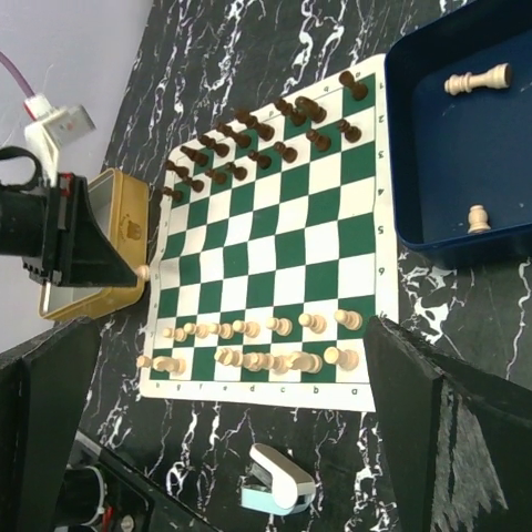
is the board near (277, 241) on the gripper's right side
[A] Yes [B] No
[A]

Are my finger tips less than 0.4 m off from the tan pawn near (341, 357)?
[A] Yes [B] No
[A]

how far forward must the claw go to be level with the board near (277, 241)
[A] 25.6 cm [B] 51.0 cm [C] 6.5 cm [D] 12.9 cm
[A]

